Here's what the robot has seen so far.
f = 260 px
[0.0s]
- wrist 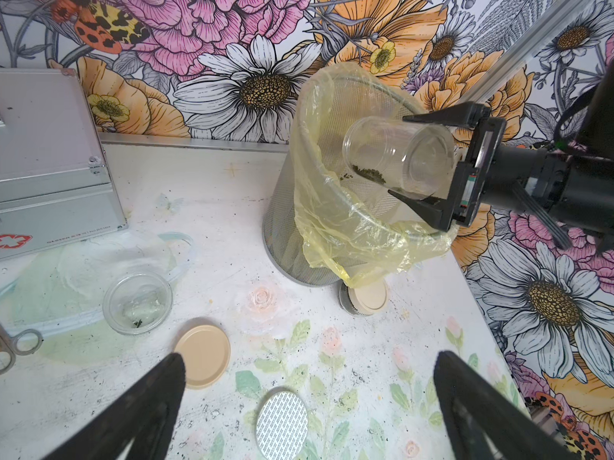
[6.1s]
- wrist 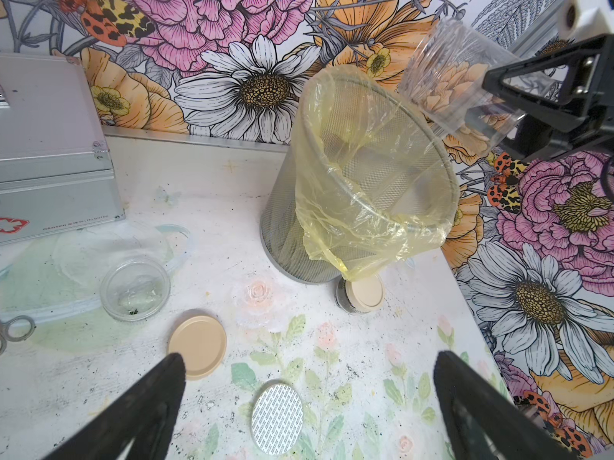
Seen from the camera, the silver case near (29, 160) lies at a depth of 28.0 centimeters.
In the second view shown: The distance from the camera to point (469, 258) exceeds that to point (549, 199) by 17.0 centimeters.
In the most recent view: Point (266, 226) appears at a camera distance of 48.8 centimeters.
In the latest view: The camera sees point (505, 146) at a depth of 28.8 centimeters.
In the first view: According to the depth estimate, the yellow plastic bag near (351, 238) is 27.5 centimeters from the camera.
